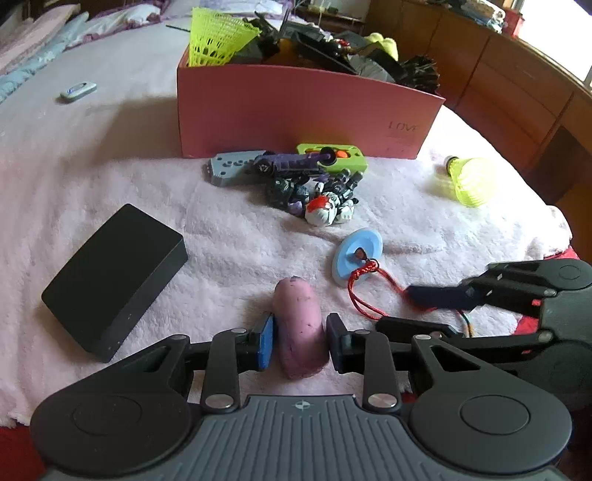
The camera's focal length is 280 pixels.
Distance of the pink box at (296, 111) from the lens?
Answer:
Somewhere near 231 mm.
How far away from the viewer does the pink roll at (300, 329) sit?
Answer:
The camera is 132 mm from the pink roll at (300, 329).
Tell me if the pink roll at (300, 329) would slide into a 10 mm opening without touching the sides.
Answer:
no
